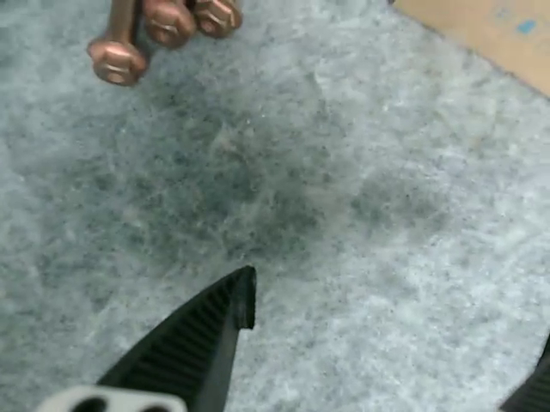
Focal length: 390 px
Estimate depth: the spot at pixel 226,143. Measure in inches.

I'd estimate 5.9 inches.

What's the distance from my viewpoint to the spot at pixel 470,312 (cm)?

15.5 centimetres.

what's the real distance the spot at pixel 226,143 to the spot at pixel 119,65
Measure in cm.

Straight line: 4.6 centimetres.

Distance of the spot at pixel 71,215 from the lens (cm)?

Approximately 14.4 centimetres.

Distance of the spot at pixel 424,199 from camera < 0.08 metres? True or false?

False

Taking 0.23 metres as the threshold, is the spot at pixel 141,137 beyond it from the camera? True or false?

False

